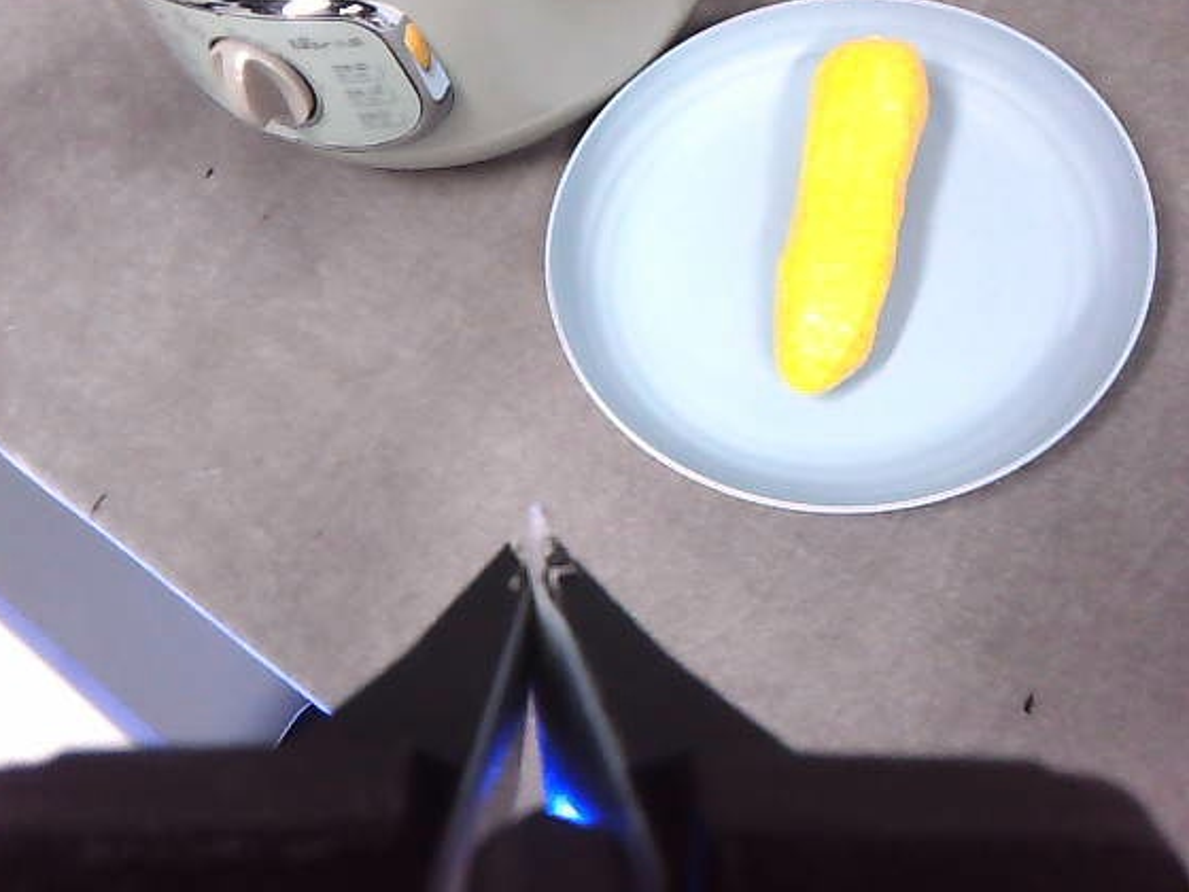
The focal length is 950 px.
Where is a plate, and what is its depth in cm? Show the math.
Position in the image: (1028, 404)
Opposite edges: (547, 271), (1155, 237)
Span in pixels = sqrt((1155 - 547)**2 + (271 - 237)**2) = 609 px
True span ~ 19.9 cm
Depth = focal length * true span / span in pixels = 950 * 19.9 / 609 = 31.0 cm
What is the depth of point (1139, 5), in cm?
36.0
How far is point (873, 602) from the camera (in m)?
0.31
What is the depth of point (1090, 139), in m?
0.33
